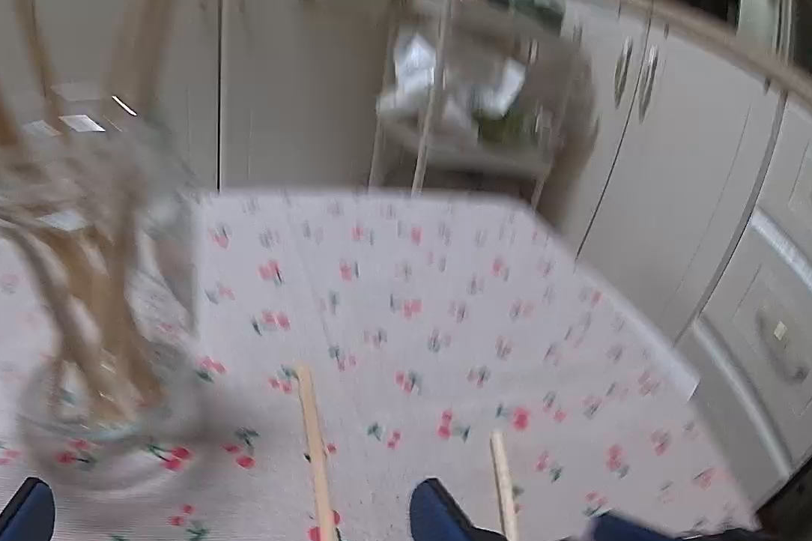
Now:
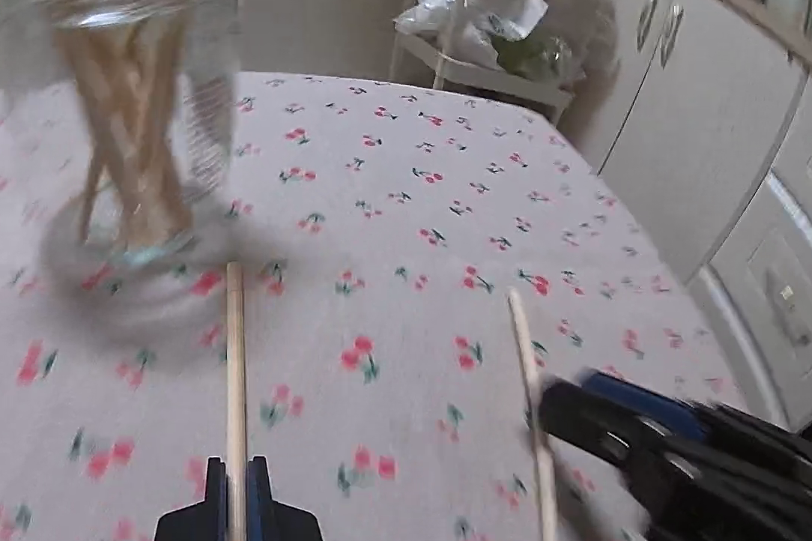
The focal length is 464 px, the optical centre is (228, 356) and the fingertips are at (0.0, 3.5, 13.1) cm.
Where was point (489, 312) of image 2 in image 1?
[466, 461]
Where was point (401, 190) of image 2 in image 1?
[378, 328]
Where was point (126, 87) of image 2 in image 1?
[82, 264]
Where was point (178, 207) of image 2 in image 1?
[147, 377]
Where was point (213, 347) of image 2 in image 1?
[184, 527]
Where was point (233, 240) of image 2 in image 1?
[204, 407]
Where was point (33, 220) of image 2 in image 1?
[8, 383]
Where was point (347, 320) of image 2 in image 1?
[317, 490]
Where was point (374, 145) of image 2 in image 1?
[351, 278]
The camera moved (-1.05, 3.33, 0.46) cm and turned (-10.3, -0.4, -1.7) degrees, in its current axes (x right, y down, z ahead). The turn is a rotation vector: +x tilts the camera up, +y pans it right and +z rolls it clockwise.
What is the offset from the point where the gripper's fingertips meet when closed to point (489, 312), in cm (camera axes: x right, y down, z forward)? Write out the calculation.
Match in image 1: (466, 461)
Lens distortion: too large to triangulate
Depth ≈ 17.0 cm
Right of the camera ≈ 10.8 cm
Down from the camera ≈ -1.8 cm
From the fingertips = (right, down, depth) − fingertips = (10.8, -1.8, 17.0) − (0.0, 3.5, 13.1) = (10.8, -5.3, 3.9) cm
Between the fingers? no
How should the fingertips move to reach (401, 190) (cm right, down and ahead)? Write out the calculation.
Match in image 1: (378, 328)
Lens distortion: too large to triangulate
Depth ≈ 21.2 cm
Right of the camera ≈ 8.7 cm
Down from the camera ≈ -8.4 cm
From the fingertips = (right, down, depth) − fingertips = (8.7, -8.4, 21.2) − (0.0, 3.5, 13.1) = (8.7, -11.9, 8.1) cm
Between the fingers? no
